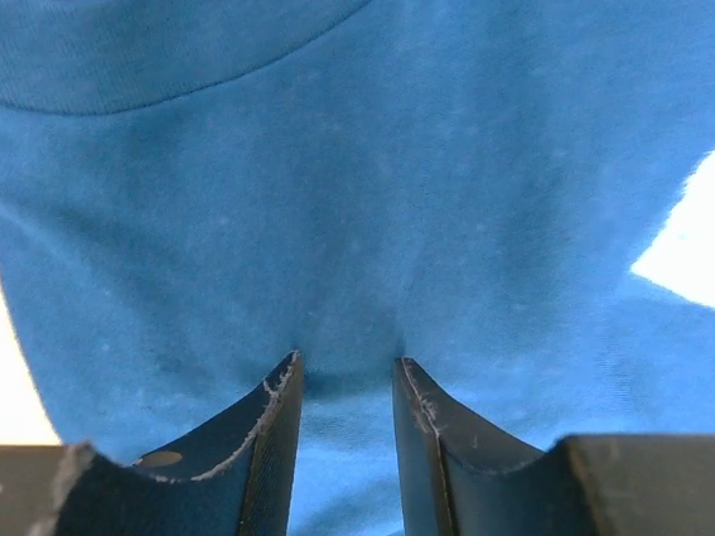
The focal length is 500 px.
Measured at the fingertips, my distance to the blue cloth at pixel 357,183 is 56 millimetres.
